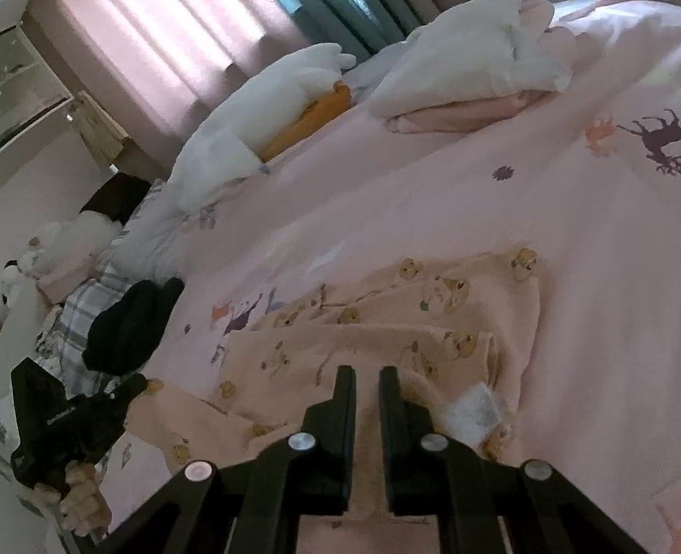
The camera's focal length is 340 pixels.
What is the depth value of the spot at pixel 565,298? 19.0 cm
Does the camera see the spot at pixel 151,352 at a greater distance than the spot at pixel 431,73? Yes
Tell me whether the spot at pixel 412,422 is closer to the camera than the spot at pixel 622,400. Yes
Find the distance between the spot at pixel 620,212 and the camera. 19.4 cm
